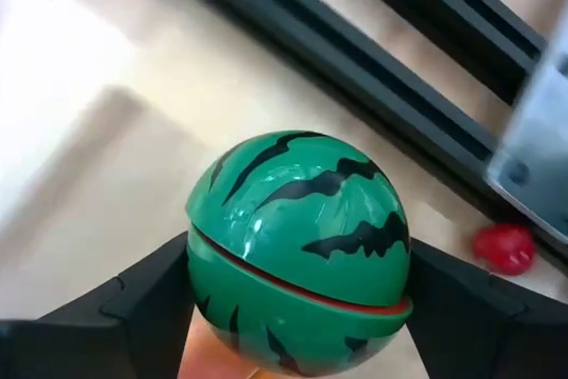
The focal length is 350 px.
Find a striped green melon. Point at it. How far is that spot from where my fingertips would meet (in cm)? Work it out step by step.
Where the fingertips would meet: pixel (303, 246), depth ≈ 10.9 cm
Striped green melon: pixel (298, 254), depth ≈ 7.1 cm
Ahead = object depth − fingertip depth = 7.1 − 10.9 = -3.8 cm
Right of the fingertips ≈ -0.5 cm
Down from the fingertips ≈ -0.5 cm
Distance = √(ahead² + right² + down²) = √((-3.8)² + (-0.5)² + (-0.5)²) = 3.9 cm
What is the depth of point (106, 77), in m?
0.130
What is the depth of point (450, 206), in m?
0.157
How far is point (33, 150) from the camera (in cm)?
12.3
